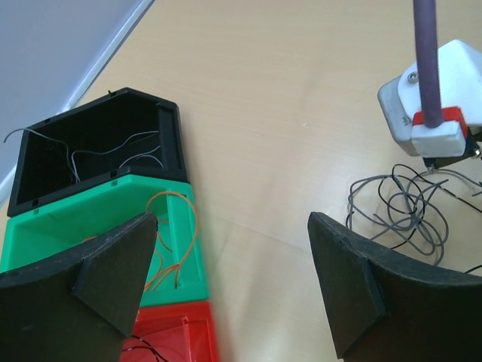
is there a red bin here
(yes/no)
yes

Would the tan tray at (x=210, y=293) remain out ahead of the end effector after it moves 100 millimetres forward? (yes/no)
not found

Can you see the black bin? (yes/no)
yes

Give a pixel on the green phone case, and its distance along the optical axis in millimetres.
no green phone case in this image

